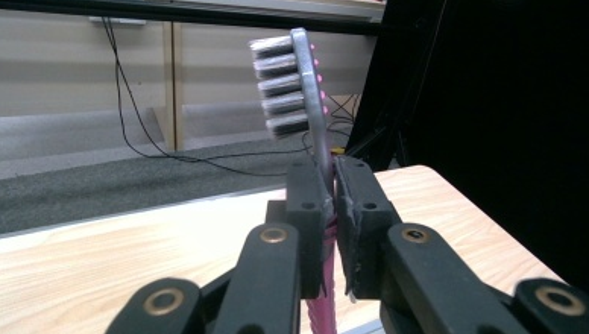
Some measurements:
Let me check the distance from the pink handle at column 322, row 315 to the spot at column 532, row 163. Report lengths in m. Return JSON.
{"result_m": 1.15}
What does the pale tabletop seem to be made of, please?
It seems to be made of light wood or a wood-look laminate.
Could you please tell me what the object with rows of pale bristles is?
It is a toothbrush.
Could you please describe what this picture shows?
A dark robotic gripper holds a grey and pink toothbrush upright above a light wooden table, with a grey floor and loose black cables in the background.
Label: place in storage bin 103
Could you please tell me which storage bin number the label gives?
Bin 103
